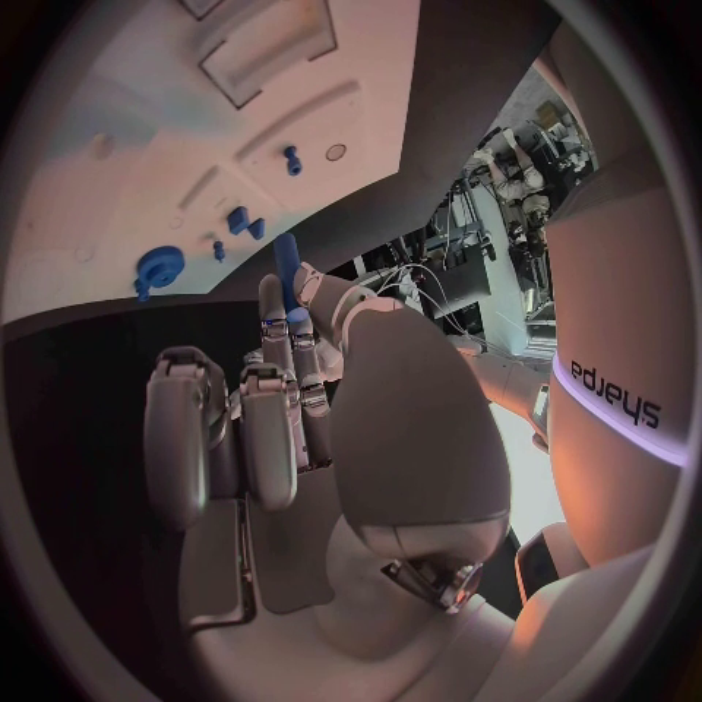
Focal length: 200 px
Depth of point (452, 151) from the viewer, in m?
roughly 0.228 m
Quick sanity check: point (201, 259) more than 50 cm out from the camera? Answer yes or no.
no
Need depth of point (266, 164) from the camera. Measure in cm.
roughly 14.1 cm
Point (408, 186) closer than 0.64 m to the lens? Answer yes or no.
yes
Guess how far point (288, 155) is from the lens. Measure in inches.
roughly 5.4 in
